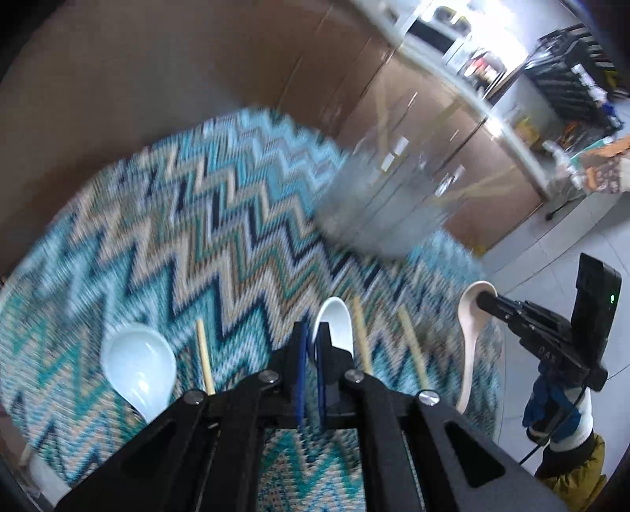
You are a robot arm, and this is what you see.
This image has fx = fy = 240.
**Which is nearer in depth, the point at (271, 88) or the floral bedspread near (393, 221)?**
no floral bedspread visible

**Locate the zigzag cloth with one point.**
(177, 236)

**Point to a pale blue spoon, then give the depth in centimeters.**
(138, 366), 11.1 cm

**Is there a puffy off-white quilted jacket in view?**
no

